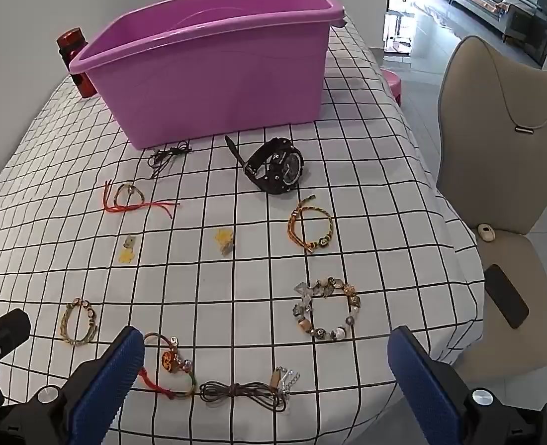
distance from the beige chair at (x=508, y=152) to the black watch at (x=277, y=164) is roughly 55 cm
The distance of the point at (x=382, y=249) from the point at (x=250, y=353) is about 18 cm.
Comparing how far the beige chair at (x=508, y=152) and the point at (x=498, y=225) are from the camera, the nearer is the beige chair at (x=508, y=152).
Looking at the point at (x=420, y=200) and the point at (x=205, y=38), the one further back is the point at (x=420, y=200).
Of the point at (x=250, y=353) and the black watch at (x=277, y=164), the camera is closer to the point at (x=250, y=353).
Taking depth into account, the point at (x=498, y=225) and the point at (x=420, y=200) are 52 cm apart.
